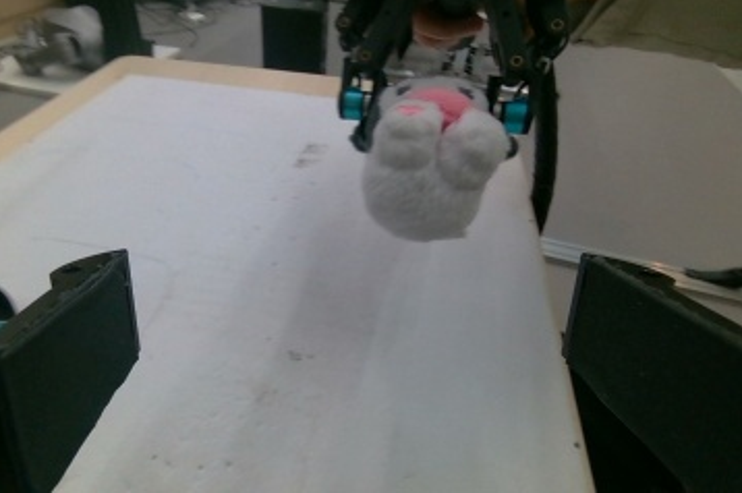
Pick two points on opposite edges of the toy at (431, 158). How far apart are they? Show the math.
True size ≈ 4.6 cm
Edge pixels: (371, 145), (493, 172)
Size in pixels = sqrt((493 - 371)^2 + (172 - 145)^2) = 125 px
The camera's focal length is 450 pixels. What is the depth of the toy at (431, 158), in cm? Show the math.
Distance from the camera = focal length * true size / size in pixels = 450 * 4.6 / 125 = 16.6 cm
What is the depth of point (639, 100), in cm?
211.4
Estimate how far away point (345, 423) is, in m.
0.250
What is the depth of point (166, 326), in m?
0.297
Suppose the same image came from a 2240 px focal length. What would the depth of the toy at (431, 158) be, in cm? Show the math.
Distance from the camera = focal length * true size / size in pixels = 2240 * 4.6 / 125 = 82.4 cm
